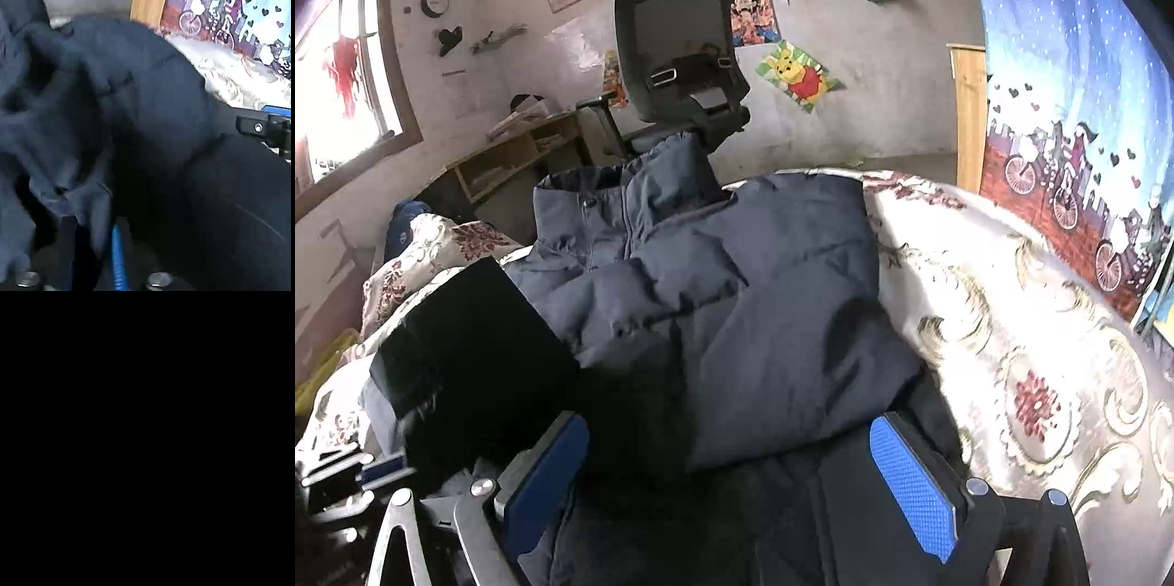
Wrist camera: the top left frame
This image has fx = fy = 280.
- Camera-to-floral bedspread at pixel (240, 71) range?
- In camera coordinates, the floral bedspread at pixel (240, 71) has a depth of 427 millimetres.
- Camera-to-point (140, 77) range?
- In camera coordinates, point (140, 77) has a depth of 321 millimetres.
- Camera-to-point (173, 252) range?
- In camera coordinates, point (173, 252) has a depth of 203 millimetres.
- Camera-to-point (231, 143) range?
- In camera coordinates, point (231, 143) has a depth of 318 millimetres.
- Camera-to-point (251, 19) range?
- In camera coordinates, point (251, 19) has a depth of 905 millimetres.
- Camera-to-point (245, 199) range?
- In camera coordinates, point (245, 199) has a depth of 270 millimetres.
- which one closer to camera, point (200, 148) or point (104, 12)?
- Out of point (200, 148) and point (104, 12), closest to the camera is point (200, 148).
